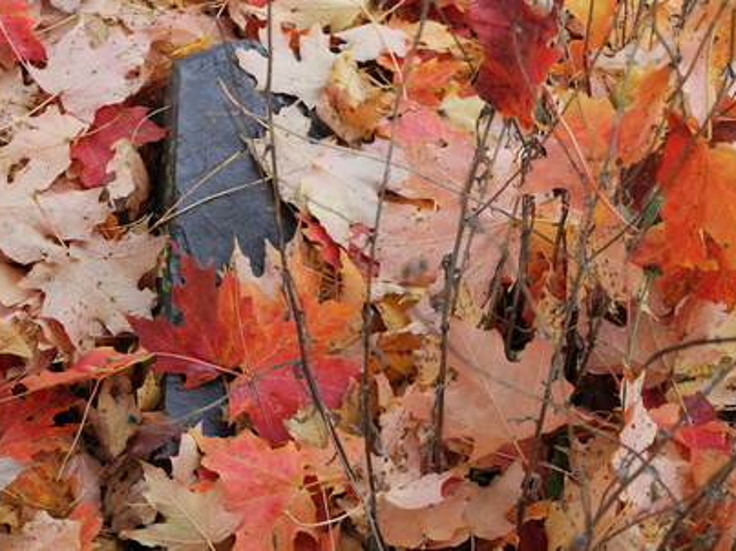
**What does the red maple leaf near 252,343 measure across in cm?**
about 15.1 cm

**Find which of the orange maple leaf near 711,205 and the dark gray rock near 216,216 lies farther from the camera.**
the dark gray rock

**Camera-to-crimson red leaf near 512,46 range in cm?**
about 63.4 cm

**From where this photo was taken, how far away is the red maple leaf near 252,343 in cm?**
about 77.7 cm

**What would a ruler say the dark gray rock near 216,216 is, lengthwise in cm?**
about 28.4 cm

